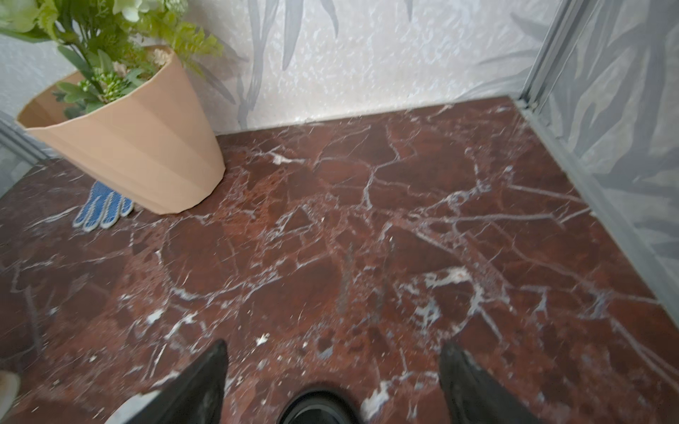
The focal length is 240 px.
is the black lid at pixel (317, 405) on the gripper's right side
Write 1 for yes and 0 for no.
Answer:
0
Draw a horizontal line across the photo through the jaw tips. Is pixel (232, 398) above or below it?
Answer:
Below.
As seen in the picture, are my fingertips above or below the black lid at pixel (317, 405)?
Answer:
Above.
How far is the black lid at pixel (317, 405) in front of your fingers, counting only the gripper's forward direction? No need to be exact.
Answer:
6 centimetres.
